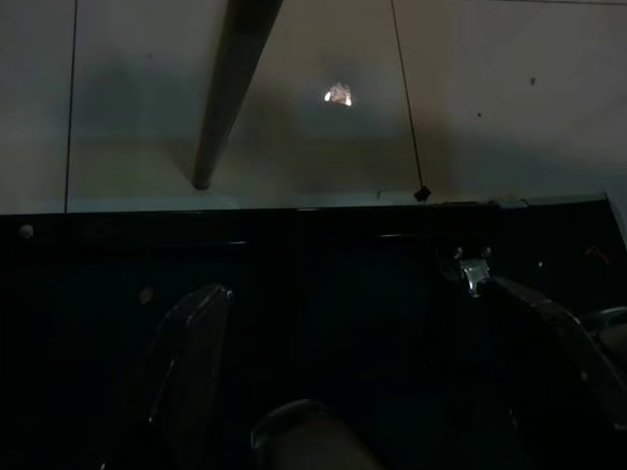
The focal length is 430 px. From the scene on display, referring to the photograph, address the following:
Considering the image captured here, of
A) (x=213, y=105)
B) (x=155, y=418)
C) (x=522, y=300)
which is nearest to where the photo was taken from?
(x=155, y=418)

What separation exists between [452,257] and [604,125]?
0.499m

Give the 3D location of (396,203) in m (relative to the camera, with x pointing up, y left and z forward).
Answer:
(0.058, -0.154, 0.802)

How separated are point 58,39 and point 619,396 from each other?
92.7 centimetres

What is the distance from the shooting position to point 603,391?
7.1cm

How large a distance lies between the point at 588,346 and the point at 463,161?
814mm

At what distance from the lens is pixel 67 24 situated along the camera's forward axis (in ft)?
2.513

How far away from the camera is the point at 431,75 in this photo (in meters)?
0.861

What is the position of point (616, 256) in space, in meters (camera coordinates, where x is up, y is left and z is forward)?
(-0.042, -0.588, 0.840)

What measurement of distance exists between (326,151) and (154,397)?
755mm

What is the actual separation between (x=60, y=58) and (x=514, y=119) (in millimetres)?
858

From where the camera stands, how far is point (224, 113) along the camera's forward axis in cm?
55.1

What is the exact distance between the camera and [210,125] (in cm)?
58.9

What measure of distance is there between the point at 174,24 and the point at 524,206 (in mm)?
744

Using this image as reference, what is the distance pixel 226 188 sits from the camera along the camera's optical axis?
0.755m

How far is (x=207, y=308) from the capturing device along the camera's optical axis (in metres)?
0.095

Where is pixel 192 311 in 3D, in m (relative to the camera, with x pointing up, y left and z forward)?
(-0.016, 0.025, 0.092)

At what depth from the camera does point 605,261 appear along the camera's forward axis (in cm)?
83.3

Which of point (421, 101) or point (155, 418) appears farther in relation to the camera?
point (421, 101)

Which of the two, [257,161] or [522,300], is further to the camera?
[257,161]

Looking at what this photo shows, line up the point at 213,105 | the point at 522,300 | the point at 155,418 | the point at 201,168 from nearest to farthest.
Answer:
the point at 155,418 < the point at 522,300 < the point at 213,105 < the point at 201,168

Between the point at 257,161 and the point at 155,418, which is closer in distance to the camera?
the point at 155,418

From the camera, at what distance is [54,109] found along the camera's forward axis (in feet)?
2.407
